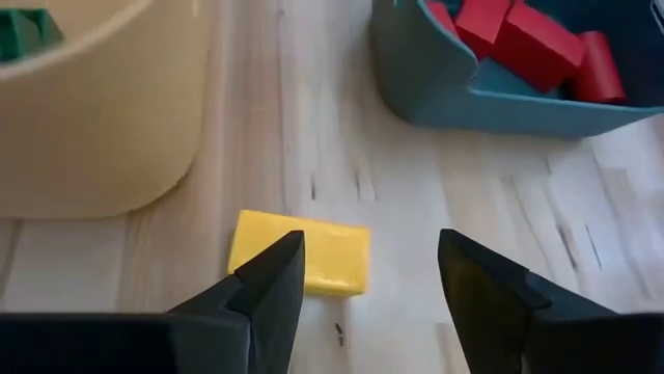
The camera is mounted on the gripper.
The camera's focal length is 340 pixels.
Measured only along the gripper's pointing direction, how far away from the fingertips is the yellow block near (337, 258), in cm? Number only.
3.5
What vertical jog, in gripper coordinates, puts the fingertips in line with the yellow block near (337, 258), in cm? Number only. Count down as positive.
2.6
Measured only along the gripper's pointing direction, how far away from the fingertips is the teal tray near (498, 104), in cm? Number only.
9.4
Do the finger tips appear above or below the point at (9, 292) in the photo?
above
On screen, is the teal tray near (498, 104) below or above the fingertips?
above
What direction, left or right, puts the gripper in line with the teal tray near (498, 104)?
right
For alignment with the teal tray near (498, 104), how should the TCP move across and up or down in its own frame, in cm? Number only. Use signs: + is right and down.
7.8, -3.5
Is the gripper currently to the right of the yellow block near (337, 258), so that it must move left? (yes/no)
yes
